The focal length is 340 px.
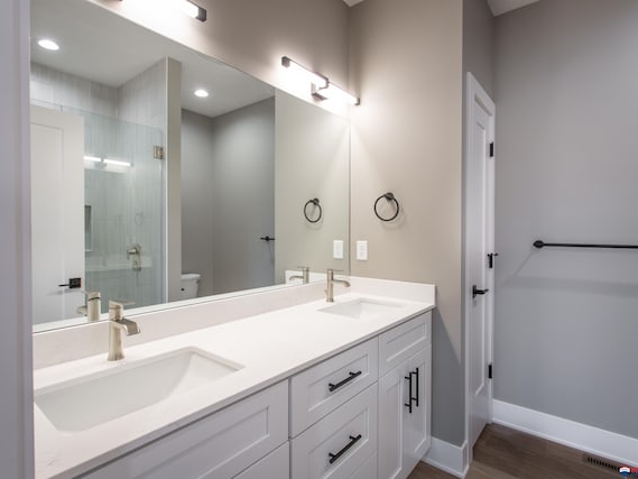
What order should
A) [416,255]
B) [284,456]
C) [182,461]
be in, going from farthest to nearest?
[416,255] > [284,456] > [182,461]

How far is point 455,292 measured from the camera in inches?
71.3

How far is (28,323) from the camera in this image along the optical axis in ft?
1.36

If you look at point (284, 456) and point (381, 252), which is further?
point (381, 252)

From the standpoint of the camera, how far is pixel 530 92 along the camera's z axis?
2198mm

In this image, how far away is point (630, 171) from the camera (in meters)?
1.90

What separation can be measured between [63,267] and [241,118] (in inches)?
38.8

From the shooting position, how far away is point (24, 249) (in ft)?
1.35

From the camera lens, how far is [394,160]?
202 cm

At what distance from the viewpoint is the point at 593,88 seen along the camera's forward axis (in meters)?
2.01

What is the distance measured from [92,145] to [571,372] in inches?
106

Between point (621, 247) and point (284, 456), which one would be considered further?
point (621, 247)

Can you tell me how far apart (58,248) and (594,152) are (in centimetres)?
264

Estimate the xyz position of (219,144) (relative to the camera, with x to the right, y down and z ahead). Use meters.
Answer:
(-0.45, -0.43, 1.51)

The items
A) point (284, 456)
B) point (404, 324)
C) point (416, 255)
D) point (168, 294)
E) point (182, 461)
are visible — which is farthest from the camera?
point (416, 255)

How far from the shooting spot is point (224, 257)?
1.52m

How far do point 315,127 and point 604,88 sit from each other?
1.65m

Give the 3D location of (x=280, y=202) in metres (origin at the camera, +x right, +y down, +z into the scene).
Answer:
(-0.22, -0.21, 1.87)

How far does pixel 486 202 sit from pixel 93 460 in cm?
230

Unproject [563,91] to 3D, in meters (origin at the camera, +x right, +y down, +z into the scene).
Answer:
(1.47, -0.89, 2.09)

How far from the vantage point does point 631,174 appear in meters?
1.90

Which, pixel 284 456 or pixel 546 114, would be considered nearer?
pixel 284 456

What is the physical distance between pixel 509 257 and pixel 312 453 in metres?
1.86
